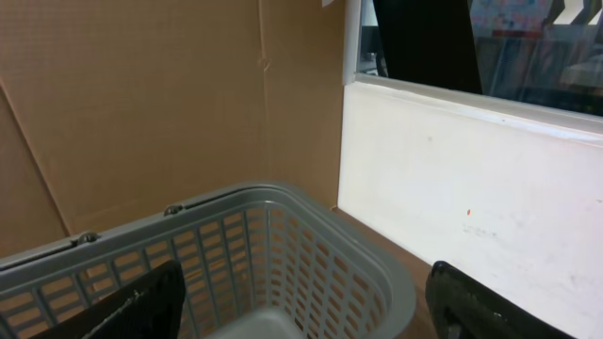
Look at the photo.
In the left-right direction, how far is the grey basket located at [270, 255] from the fingers?
Left by 5.3 cm

How far should I advance the hand so its fingertips are level with the grey basket?
31.4 cm

